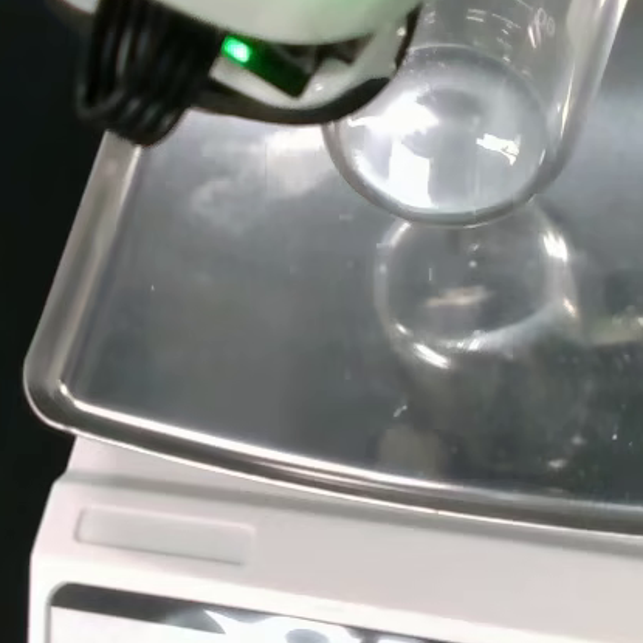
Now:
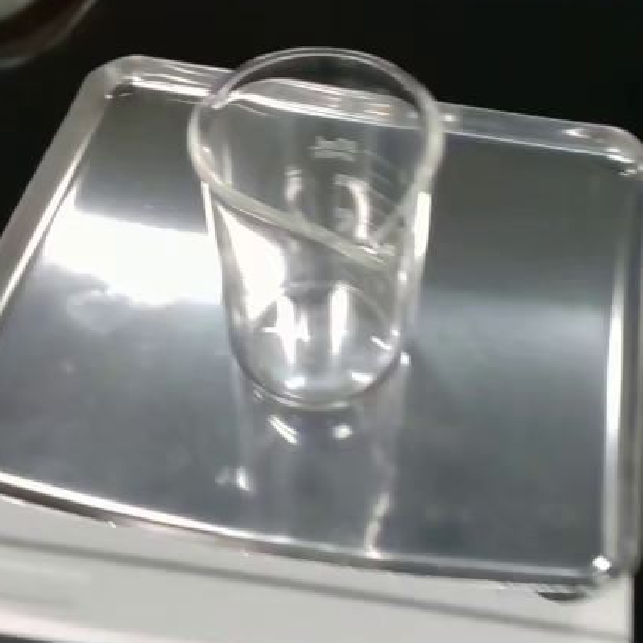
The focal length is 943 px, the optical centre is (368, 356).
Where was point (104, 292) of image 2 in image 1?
[235, 180]
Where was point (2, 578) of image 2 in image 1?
[160, 533]
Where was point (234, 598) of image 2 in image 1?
[426, 551]
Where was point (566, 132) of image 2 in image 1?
out of view
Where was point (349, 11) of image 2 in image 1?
out of view
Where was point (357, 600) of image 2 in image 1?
[578, 550]
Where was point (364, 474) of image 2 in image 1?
[579, 397]
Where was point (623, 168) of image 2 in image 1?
out of view
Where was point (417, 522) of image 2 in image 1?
out of view
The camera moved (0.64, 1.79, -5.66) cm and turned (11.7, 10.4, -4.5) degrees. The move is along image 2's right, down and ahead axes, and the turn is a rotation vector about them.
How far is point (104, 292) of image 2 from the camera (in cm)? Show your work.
Same point in image 1: (235, 180)
Lens distortion: small
Corrected for the turn = (235, 180) rotated by (-11.7, -10.4, 4.5) degrees = (65, 355)
Shift in y = 355 - 292 = 63 px
Pixels from centre = 355 - 356 = -1 px
Depth = (focal length * move down - pixels from centre * move ahead) / shift = (943 * 1.79 - (-1) * (-5.66)) / 63 = (1687.97 - 5.66) / 63 = 1682.31 / 63 = 26.7 cm
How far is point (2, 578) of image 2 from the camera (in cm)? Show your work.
Same point in image 1: (160, 533)
Lens distortion: small
Corrected for the turn = (160, 533) rotated by (-11.7, -10.4, 4.5) degrees = (-73, 735)
Shift in y = 735 - 578 = 157 px
Pixels from centre = 735 - 356 = 379 px
Depth = (focal length * move down - pixels from centre * move ahead) / shift = (943 * 1.79 - 379 * (-5.66)) / 157 = (1687.97 - (-2145.14)) / 157 = 3833.11 / 157 = 24.4 cm
